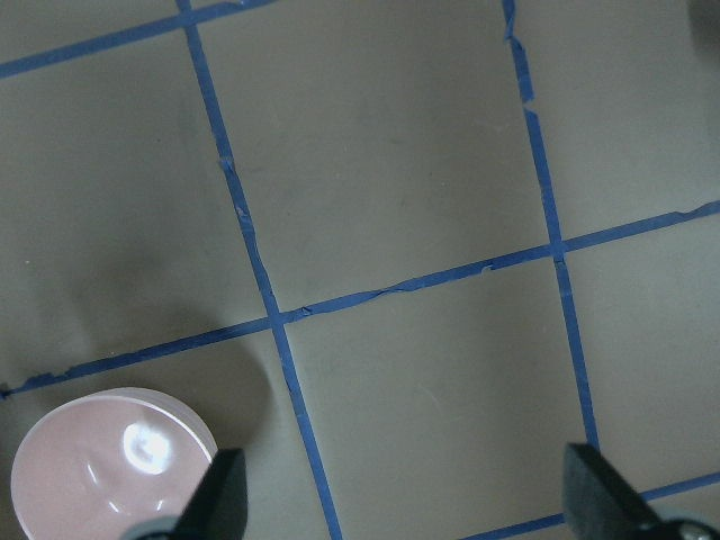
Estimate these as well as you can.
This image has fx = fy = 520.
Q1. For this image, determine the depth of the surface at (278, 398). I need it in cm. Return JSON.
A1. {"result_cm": 46.4}

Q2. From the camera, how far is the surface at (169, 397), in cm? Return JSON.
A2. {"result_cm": 46.1}

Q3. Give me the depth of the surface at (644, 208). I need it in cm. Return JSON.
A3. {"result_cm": 45.4}

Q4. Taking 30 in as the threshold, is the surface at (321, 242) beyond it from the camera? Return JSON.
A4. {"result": false}

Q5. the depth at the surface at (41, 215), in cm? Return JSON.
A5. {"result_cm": 44.3}

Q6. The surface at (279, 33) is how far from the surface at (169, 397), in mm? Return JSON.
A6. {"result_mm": 328}

